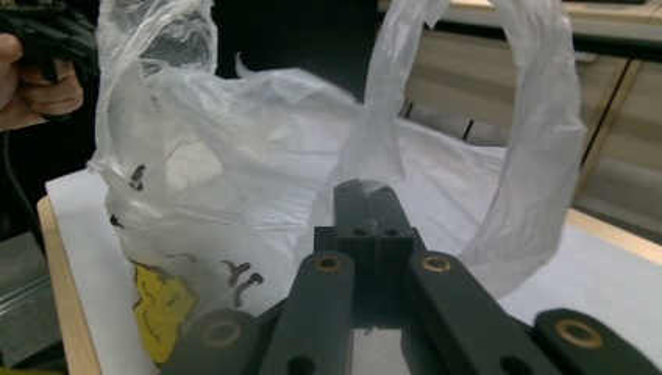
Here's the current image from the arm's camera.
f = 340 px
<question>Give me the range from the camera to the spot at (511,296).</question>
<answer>354 mm.</answer>
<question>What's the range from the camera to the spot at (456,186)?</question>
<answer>514 mm.</answer>
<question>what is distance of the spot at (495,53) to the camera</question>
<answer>1394 mm.</answer>
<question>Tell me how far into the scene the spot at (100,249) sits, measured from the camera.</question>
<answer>445 mm.</answer>
